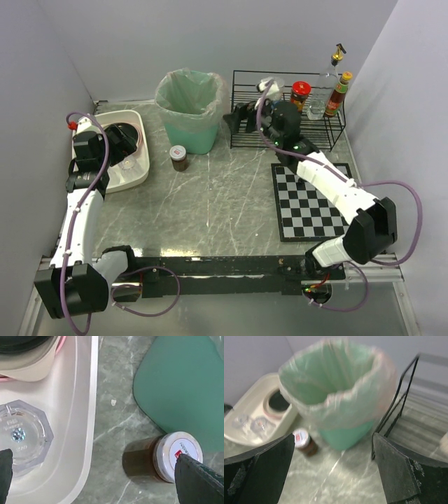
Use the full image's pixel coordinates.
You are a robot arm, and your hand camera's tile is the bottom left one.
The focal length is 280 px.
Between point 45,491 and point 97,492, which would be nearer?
point 45,491

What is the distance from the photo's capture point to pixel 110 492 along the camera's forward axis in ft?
1.26

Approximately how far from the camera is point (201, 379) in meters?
0.31

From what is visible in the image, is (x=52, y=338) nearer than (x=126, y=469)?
Yes

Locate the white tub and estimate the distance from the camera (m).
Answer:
[79, 380], 0.332 m

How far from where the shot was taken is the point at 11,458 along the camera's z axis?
14.8 centimetres

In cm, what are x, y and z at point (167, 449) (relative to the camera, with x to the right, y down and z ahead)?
(6.3, 3.4, 32.2)

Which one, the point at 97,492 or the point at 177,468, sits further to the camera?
the point at 97,492

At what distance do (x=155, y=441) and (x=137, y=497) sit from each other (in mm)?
103

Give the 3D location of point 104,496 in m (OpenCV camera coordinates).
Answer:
(-0.010, 0.104, 0.378)

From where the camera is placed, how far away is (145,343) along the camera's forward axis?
1.506ft

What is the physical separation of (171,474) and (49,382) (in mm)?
189

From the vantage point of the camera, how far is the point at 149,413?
419 millimetres

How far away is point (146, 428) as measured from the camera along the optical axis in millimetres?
430

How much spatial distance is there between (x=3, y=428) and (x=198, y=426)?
0.24 m

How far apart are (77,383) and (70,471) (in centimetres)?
10.5

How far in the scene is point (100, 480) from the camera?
380 mm

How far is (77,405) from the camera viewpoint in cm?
32.7
